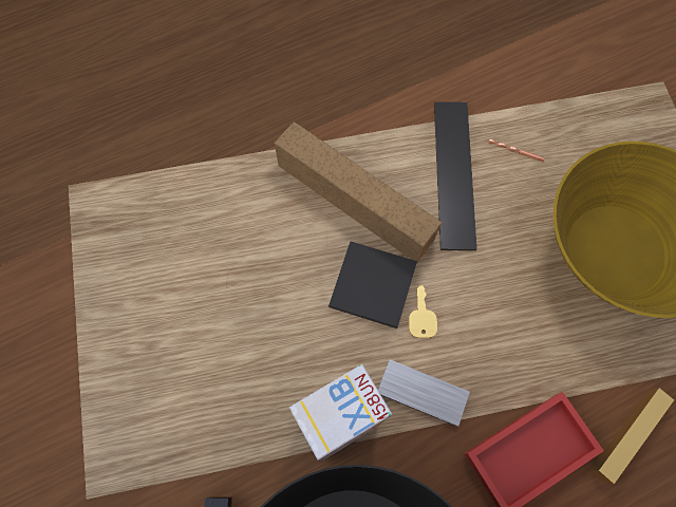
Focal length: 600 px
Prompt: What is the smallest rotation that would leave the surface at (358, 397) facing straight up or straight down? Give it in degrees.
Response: 0 deg

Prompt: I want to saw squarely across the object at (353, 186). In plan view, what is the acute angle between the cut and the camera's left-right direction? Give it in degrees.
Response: 53 deg

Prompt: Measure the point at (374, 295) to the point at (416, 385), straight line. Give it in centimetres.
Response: 8.4cm

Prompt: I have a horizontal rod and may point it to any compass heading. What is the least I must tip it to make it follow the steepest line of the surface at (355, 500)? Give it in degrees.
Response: 0 deg

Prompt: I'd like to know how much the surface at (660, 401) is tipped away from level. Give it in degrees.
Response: 0 deg

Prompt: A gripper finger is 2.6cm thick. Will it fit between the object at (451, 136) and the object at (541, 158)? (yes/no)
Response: no

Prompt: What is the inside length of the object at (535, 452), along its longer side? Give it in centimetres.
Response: 8.5cm

